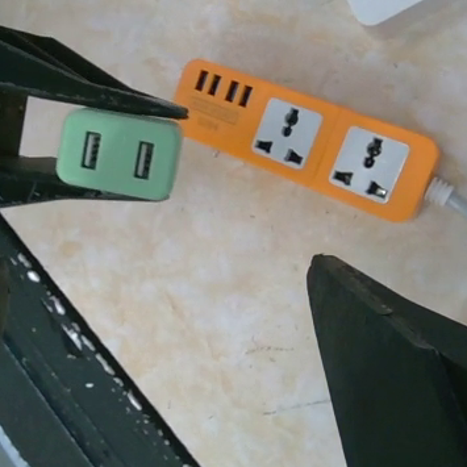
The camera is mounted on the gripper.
[request] How wide must the gripper open to fit around the green plug at (120,149)?
[reply] 2.6cm.
[request] What's the distance to the orange power strip at (333,149) from the camera position?
[reply] 31.6cm.
[request] open gripper how much for the orange power strip at (333,149)?
[reply] 4.7cm.
[request] So how far is the green plug at (120,149) from the orange power strip at (333,149)?
[reply] 16.5cm.
[request] Between the green plug at (120,149) and the orange power strip at (333,149), which object is physically bigger?
[reply] The orange power strip.
